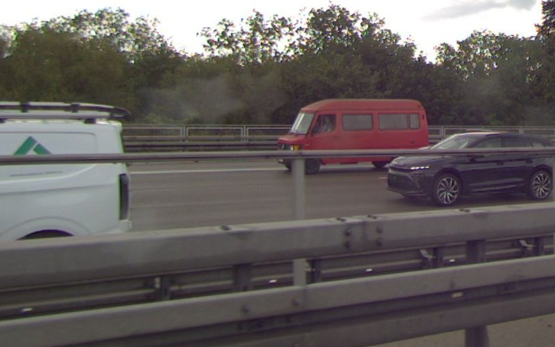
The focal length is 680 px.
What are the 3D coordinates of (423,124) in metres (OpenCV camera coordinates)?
(5.18, -1.63, 23.75)

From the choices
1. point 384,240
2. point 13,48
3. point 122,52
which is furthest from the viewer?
point 122,52

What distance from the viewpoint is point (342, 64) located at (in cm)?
4265

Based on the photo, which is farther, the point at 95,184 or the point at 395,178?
the point at 395,178

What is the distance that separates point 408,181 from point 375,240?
1222 centimetres

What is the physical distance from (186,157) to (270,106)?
129ft

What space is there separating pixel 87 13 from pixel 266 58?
1767 inches

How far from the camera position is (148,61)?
182ft

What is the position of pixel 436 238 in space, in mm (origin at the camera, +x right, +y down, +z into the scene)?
(847, 342, 3585)

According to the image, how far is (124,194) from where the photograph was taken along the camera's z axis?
857 centimetres

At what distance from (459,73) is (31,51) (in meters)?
29.7

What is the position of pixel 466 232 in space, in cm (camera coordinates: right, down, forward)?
(102, 32, 363)

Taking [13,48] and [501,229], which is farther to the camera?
[13,48]

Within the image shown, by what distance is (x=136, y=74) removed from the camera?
53.4 meters

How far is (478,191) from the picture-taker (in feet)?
55.0

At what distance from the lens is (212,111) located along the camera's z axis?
44044 mm

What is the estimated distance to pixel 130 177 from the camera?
8611 millimetres

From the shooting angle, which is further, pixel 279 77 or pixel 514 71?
pixel 514 71

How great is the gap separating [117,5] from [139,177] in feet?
229

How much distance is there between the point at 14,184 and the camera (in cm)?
818

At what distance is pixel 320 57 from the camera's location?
4931 centimetres

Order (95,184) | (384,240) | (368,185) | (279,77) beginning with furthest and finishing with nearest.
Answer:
1. (279,77)
2. (368,185)
3. (95,184)
4. (384,240)

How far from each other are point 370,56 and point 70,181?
45433 millimetres
